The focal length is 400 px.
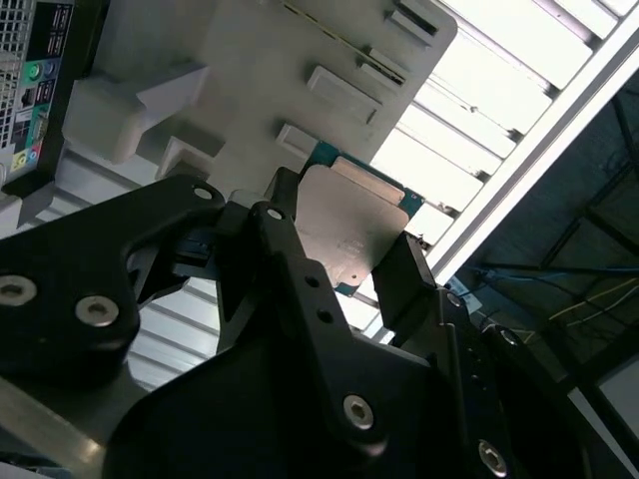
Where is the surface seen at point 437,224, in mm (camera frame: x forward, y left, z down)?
(356, -108, -12)

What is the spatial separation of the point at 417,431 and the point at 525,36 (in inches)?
12.09

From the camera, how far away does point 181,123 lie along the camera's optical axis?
307 millimetres

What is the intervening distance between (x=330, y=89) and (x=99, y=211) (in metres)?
0.232

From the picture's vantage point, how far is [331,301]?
83 millimetres

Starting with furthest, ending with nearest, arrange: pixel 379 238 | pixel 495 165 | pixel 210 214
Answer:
pixel 495 165 → pixel 379 238 → pixel 210 214

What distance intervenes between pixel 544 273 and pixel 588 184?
312 mm

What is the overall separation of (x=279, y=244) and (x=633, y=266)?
1616 millimetres

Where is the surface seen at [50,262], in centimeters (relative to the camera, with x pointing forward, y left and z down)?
(6.5, 4.5, 0.4)

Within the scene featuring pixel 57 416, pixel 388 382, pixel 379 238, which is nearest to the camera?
pixel 57 416

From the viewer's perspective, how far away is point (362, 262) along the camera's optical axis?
0.153 m

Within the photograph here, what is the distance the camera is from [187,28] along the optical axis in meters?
0.275

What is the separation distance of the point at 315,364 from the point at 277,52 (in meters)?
0.268

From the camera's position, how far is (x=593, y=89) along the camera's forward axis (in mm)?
297

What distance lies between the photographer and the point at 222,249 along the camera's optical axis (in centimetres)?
10.5

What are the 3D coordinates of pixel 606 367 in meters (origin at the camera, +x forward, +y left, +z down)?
(1.175, -0.868, 0.392)

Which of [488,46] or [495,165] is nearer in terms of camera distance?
[488,46]

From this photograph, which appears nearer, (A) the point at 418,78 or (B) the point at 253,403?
(B) the point at 253,403

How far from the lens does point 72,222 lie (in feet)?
0.247

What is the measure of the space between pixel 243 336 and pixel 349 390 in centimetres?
3.6

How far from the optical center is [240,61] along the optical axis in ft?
0.935

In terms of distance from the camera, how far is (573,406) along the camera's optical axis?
9.2 centimetres

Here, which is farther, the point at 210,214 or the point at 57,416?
the point at 210,214
